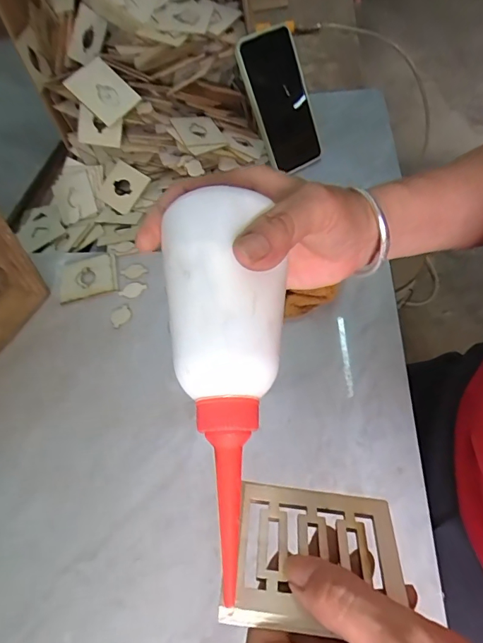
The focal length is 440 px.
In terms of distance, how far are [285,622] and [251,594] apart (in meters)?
0.017

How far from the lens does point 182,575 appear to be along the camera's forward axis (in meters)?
0.311

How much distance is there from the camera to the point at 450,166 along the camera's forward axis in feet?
0.970

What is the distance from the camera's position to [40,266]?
54.7 centimetres

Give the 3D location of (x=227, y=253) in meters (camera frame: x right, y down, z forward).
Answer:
(-0.007, -0.031, 0.201)

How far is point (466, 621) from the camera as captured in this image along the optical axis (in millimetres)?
277

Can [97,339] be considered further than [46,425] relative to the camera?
Yes

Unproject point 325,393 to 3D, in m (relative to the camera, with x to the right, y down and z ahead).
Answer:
(0.076, 0.065, 0.393)

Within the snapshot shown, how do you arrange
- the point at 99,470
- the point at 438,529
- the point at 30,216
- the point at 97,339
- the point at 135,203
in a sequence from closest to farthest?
the point at 438,529
the point at 99,470
the point at 97,339
the point at 135,203
the point at 30,216

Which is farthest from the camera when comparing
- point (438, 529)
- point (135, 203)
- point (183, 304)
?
point (135, 203)

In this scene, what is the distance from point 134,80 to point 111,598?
0.601 meters

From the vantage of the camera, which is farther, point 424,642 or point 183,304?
point 183,304

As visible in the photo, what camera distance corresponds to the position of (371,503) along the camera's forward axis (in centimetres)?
22.5

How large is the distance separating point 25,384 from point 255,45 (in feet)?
1.611

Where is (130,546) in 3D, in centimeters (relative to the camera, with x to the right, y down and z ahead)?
(-8.3, 17.0, 32.9)

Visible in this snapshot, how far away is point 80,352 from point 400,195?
33.6 centimetres

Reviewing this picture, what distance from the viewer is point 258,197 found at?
21.4 centimetres

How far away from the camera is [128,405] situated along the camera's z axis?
1.332ft

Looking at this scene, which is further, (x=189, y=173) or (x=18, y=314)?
(x=189, y=173)

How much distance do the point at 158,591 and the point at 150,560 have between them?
0.021 metres

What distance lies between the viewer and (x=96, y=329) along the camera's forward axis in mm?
469

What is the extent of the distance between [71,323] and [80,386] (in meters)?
0.087

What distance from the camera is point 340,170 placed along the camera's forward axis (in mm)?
583
